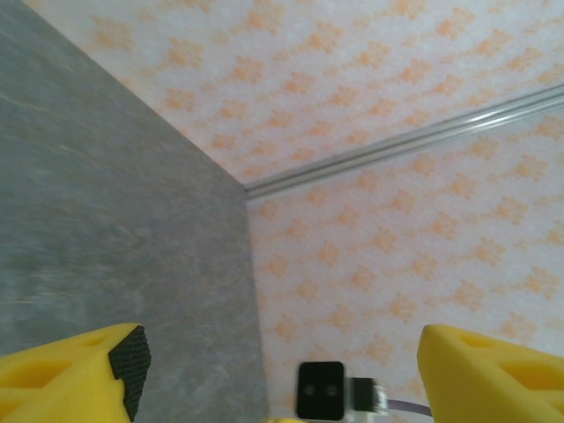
Figure out whether the back wall at 397,106 or the point at 20,88 is nearer the camera. Answer in JSON.
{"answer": "point at 20,88"}

Tell me the distance between the camera and the point at 35,228. (in cm) Answer in JSON.
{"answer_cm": 31.7}

Distance of the point at 18,226 from the lens in cm? Answer in JSON.
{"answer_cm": 30.2}

hey which is further back, the point at 324,169 or the point at 211,200
Answer in JSON.
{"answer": "point at 324,169"}

